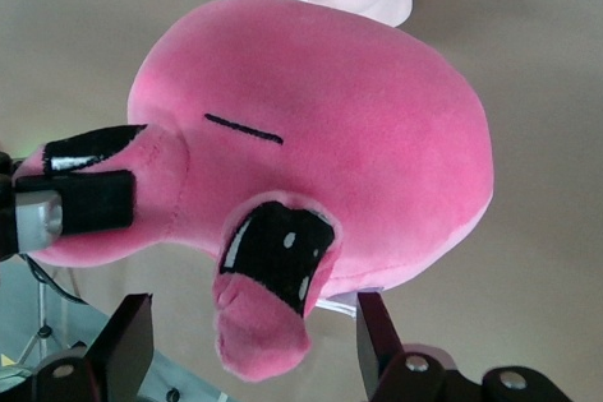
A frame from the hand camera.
how much further forward from the fingertips to the pink toy at (x=303, y=146)
=> roughly 1.6 inches
need to line up on the pink toy at (x=303, y=146), how much each way
=> right 0.7 inches and up 2.0 inches
